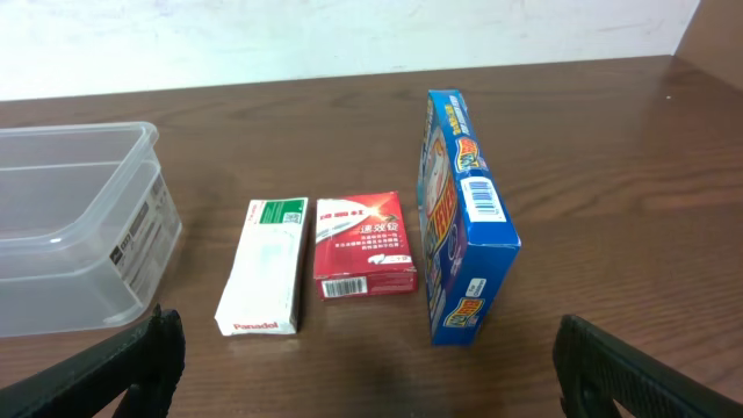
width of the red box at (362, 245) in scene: 68 mm
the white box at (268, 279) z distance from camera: 265 mm
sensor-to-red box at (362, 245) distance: 273 mm
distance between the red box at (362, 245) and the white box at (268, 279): 70 mm
